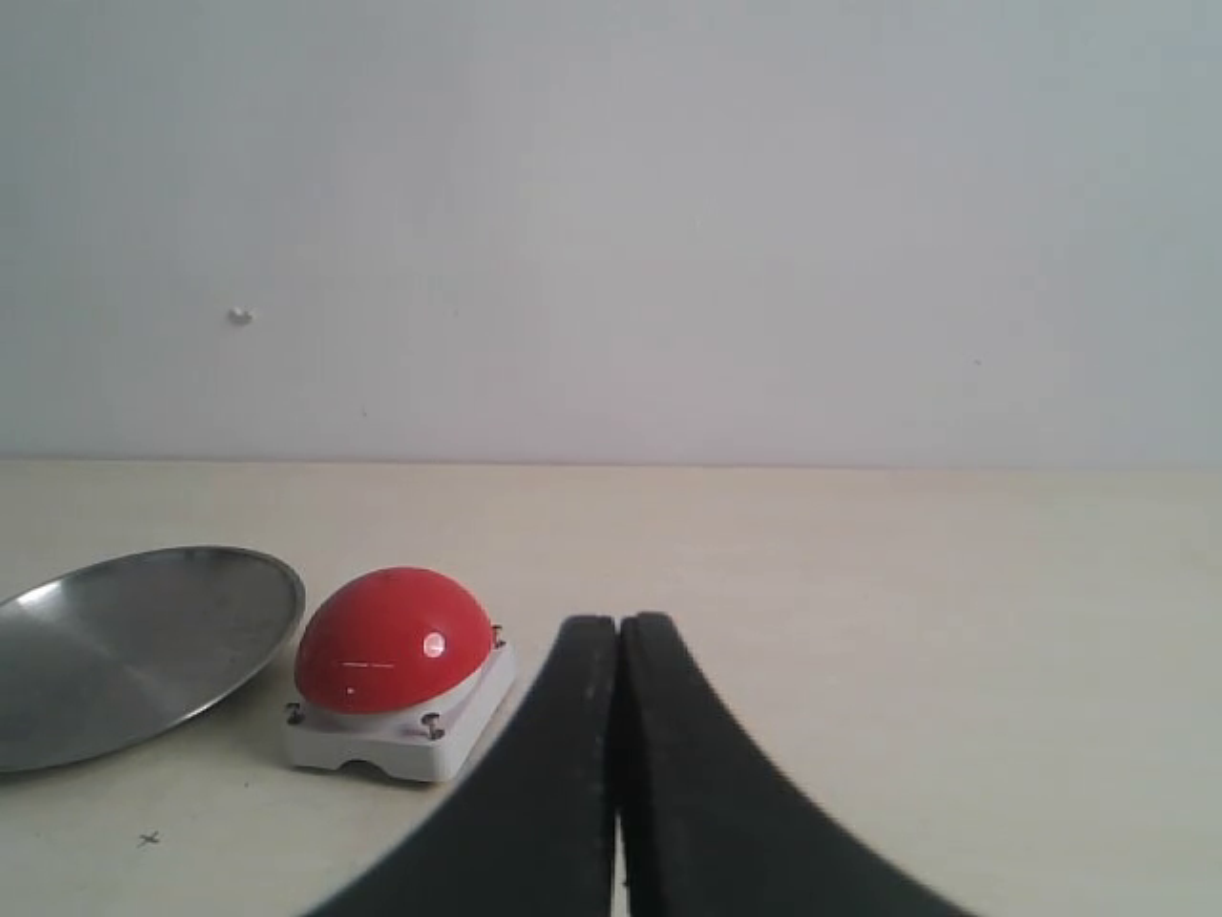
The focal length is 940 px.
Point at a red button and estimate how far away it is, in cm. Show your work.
Location: (394, 646)
Edge pixels: (295, 659), (511, 687)
Size in the image = √((511 - 295)² + (687 - 659)²) = 218 px
Real size ≈ 10.2 cm
Distance from the camera = focal length · real size / size in the image = 940 · 10.2 / 218 = 44.0 cm
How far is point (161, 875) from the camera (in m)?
0.384
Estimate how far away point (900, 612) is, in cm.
52.1
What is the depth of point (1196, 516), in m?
0.598
